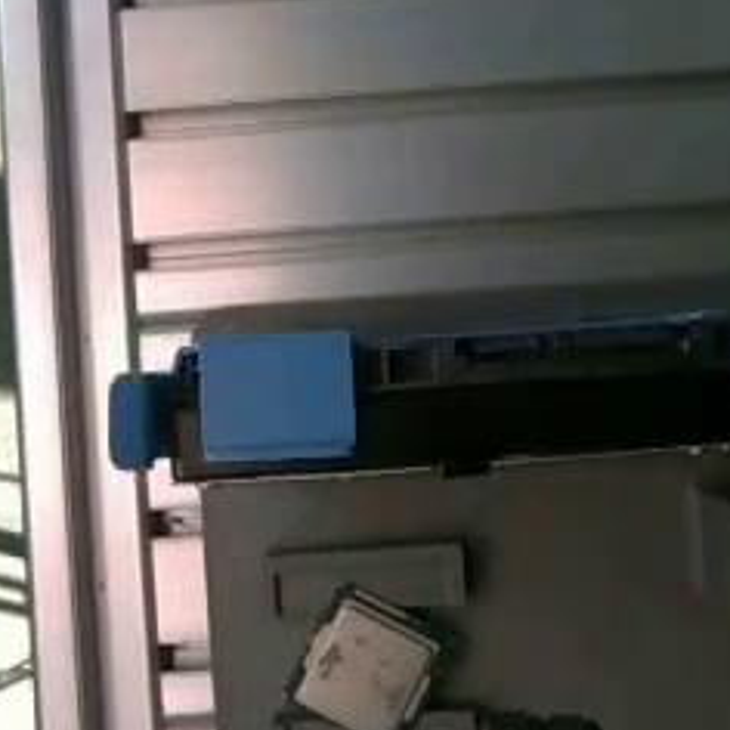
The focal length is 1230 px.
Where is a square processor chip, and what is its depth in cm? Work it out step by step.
Pixel: (366, 666)
Edge pixels: (341, 728), (398, 608)
Span in the image = √((398 − 341)² + (728 − 608)²) = 133 px
Actual span ≈ 3.7 cm
Distance from the camera = focal length × actual span / span in the image = 1230 × 3.7 / 133 = 34.2 cm
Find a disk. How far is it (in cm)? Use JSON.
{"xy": [518, 388], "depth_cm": 21.0}
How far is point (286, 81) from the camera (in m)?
0.369
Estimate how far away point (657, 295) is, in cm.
36.6
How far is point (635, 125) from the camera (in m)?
0.368
